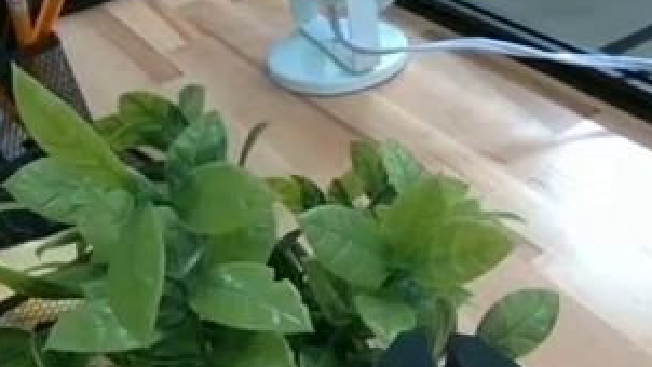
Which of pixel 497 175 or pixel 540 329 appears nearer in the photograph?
pixel 540 329

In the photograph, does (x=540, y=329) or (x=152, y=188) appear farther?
(x=540, y=329)

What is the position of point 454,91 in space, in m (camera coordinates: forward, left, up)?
(0.472, -0.086, 0.061)

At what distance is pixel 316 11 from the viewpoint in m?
0.49

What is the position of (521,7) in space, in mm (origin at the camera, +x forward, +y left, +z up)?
(2543, -706, 630)

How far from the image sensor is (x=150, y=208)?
129 mm

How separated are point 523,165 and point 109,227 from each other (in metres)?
0.30

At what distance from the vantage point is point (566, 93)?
44.8 cm

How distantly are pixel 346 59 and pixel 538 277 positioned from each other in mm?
227

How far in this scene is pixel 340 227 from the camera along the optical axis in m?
0.14

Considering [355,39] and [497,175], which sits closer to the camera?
[497,175]

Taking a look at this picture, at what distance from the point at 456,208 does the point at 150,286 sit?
0.07 meters

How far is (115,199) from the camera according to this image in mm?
135

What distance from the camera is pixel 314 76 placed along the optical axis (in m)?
0.50

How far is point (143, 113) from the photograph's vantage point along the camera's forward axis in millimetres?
204

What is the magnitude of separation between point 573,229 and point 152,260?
27.3 centimetres

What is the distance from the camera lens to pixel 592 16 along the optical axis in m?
2.41

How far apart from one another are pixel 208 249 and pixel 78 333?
2.8 centimetres

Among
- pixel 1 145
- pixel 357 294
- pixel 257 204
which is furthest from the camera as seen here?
pixel 1 145

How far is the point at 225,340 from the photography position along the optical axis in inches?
5.86

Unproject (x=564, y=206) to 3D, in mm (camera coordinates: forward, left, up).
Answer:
(362, -126, -12)

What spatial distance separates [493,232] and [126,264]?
70mm

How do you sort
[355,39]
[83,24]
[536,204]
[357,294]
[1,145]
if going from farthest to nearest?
[83,24], [355,39], [1,145], [536,204], [357,294]
